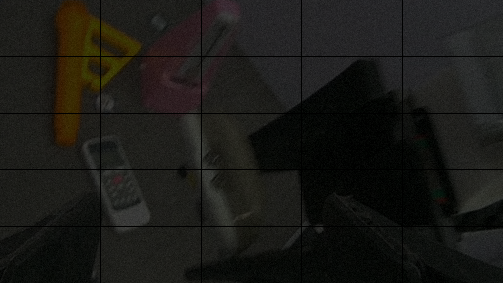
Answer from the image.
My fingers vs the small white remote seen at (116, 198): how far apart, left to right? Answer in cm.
14.4cm left
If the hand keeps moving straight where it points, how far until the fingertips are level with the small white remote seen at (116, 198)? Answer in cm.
23.2cm
